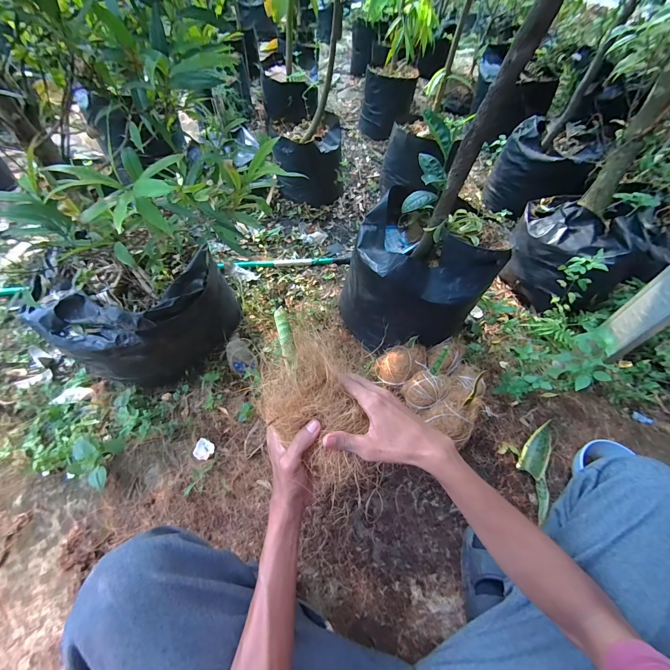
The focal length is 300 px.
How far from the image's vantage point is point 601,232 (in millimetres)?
836

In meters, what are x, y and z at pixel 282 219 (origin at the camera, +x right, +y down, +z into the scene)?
(-0.208, -0.464, 1.207)

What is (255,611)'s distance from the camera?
28.4cm

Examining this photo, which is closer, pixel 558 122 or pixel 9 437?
pixel 9 437

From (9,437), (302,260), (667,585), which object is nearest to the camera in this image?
(667,585)

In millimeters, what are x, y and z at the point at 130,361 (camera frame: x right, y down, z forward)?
(-437, 57, 646)

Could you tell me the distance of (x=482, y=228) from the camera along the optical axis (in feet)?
2.15

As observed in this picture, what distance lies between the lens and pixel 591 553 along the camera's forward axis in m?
0.34

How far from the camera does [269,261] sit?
1.04 metres

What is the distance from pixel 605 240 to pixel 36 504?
145.5cm

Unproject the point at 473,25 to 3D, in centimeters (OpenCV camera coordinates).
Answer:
(84.9, -189.5, 185.1)

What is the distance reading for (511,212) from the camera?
47.62 inches

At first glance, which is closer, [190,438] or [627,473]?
[627,473]

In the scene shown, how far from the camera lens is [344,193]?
1.31 meters

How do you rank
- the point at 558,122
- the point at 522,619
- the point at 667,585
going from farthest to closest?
the point at 558,122 > the point at 522,619 > the point at 667,585

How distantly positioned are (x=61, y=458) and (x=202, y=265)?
50.2 centimetres

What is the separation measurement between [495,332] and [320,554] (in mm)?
744

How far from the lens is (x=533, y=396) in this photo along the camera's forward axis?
2.520ft

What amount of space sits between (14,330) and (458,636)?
1213 millimetres

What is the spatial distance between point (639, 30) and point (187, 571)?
126.4 cm

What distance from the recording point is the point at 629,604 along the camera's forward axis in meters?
0.31

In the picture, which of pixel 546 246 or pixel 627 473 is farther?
pixel 546 246

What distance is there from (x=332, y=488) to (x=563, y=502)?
39.8 centimetres
